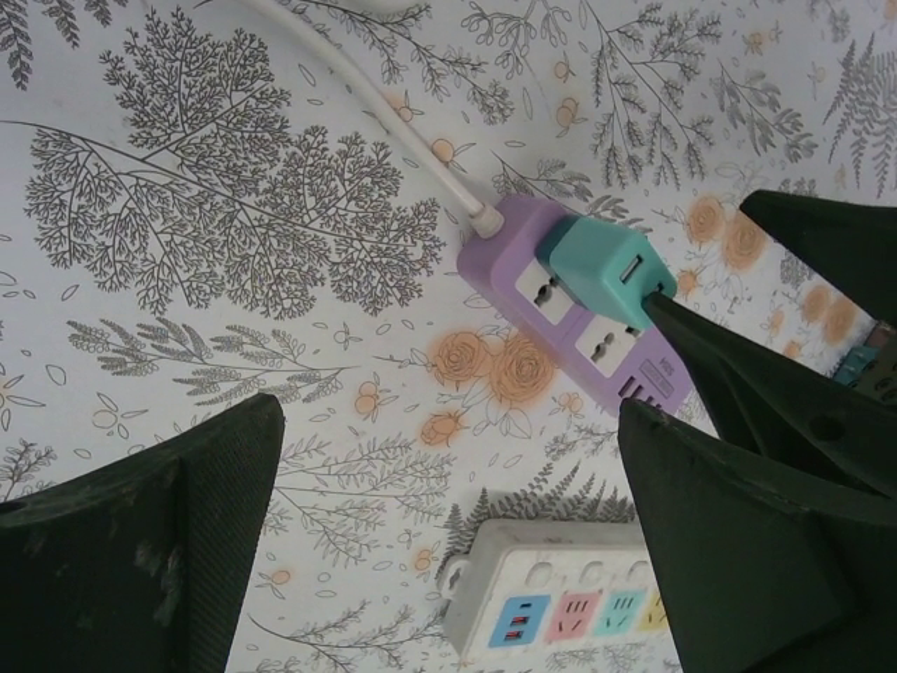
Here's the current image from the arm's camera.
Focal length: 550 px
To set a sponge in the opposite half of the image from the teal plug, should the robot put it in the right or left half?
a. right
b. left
b. left
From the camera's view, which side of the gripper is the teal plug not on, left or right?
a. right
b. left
b. left
